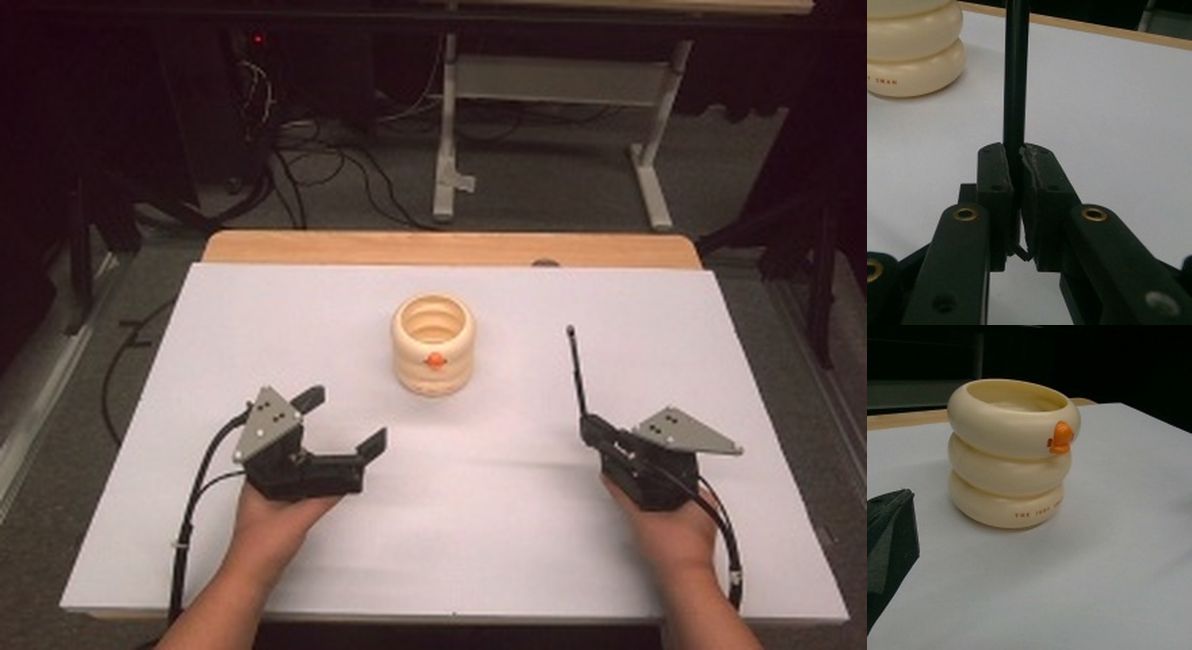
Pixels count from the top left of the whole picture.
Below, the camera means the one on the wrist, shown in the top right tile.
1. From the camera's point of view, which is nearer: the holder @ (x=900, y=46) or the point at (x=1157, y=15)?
the holder @ (x=900, y=46)
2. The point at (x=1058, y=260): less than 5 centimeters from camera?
no
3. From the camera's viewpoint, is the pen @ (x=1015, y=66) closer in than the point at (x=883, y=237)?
yes
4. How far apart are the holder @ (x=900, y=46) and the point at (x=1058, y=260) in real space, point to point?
roughly 19.6 centimeters
